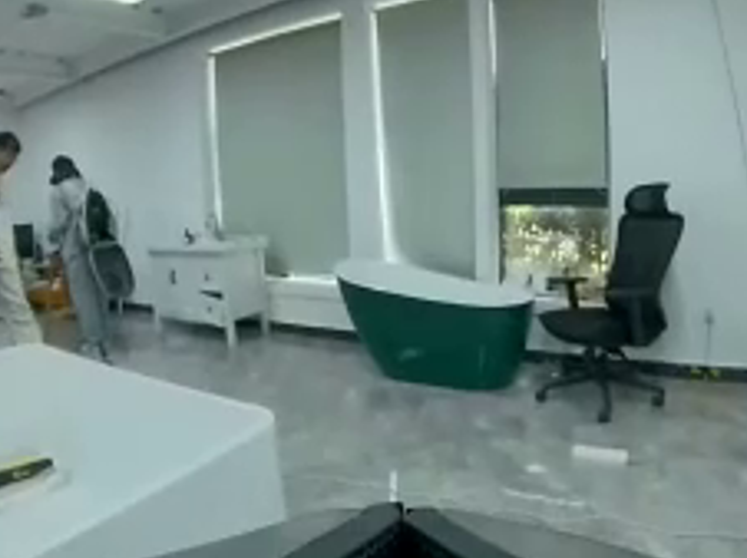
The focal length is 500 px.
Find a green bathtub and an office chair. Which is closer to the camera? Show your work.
Green bathtub: pixel (434, 325), depth ≈ 266.6 cm
Office chair: pixel (609, 295), depth ≈ 230.4 cm
Comparison: 230.4 < 266.6
Answer: office chair
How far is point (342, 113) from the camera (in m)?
3.661
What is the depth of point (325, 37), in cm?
365.4
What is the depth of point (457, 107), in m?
3.279
